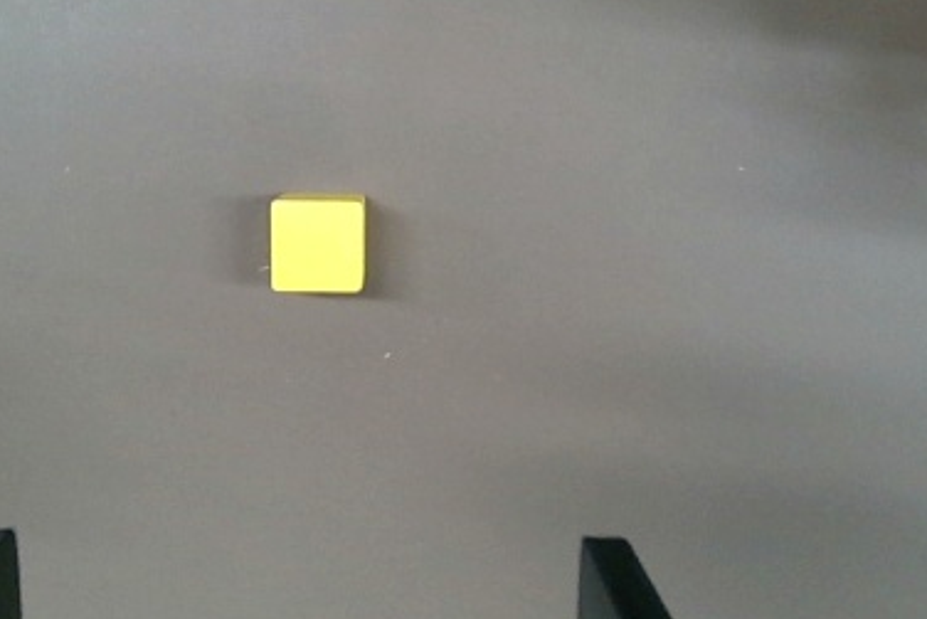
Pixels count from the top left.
Width across the block, please.
A: 56 mm
B: 84 mm
A
I'd like the distance from the camera to the block.
A: 269 mm
B: 539 mm
B
